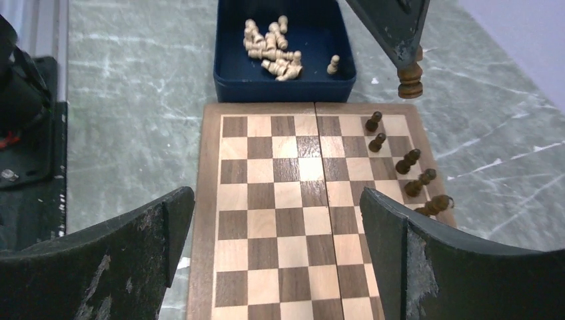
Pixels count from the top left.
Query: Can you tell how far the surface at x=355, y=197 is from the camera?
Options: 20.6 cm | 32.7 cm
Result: 32.7 cm
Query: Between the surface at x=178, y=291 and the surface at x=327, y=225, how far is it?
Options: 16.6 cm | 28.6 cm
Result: 16.6 cm
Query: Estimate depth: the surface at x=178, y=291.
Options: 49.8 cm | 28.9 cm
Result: 28.9 cm
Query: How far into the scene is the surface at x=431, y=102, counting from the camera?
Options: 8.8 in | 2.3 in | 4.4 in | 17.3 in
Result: 17.3 in
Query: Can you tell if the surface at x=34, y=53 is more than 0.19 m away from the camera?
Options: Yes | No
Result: Yes
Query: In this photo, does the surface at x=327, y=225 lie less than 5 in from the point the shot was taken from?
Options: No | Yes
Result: No
